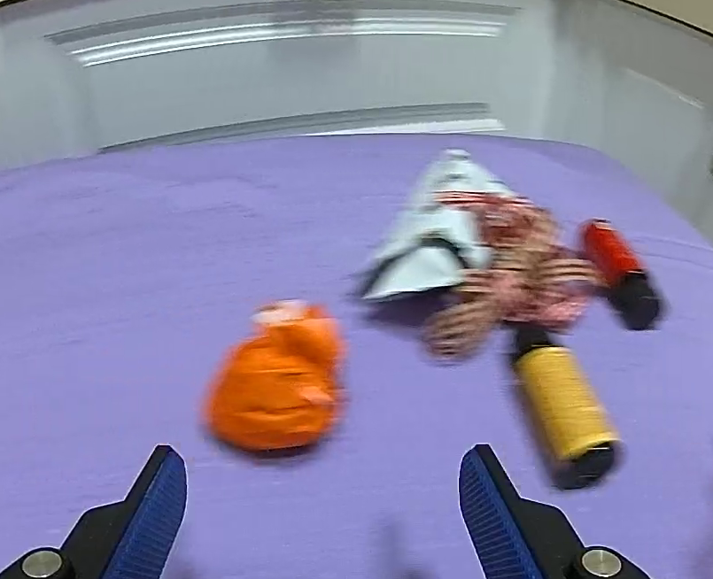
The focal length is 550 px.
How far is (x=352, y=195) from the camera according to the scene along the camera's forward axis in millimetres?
326

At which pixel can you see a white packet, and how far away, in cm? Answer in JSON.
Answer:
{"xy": [434, 236], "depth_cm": 23.2}

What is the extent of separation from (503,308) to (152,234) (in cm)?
18.7

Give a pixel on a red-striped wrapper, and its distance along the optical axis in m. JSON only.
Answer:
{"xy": [509, 281], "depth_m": 0.234}

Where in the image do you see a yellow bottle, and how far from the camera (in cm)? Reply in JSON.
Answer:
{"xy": [562, 409], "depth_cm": 17.9}

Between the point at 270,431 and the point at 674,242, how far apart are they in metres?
0.288

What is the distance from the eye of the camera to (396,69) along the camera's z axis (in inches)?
28.73

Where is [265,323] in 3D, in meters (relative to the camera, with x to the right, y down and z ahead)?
(-0.031, 0.012, 0.187)

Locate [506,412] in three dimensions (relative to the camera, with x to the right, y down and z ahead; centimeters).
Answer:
(5.8, 4.6, 20.2)

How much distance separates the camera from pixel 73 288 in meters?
0.245

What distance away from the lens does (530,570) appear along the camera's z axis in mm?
75

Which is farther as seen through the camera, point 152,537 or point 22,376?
point 22,376

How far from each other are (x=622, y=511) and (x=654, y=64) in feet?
2.258

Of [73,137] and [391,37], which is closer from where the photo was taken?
[73,137]

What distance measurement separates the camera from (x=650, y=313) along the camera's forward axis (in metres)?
0.235

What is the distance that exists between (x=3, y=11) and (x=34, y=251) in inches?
16.53

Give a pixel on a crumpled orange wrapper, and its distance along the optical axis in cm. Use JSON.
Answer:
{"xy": [276, 391], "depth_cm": 16.5}

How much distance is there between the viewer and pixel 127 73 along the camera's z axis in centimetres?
58.9

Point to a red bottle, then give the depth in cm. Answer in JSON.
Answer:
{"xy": [620, 272], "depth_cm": 24.6}

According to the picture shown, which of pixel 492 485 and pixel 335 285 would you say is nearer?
pixel 492 485

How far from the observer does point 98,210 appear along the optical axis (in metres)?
0.305

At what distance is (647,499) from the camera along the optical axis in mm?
169
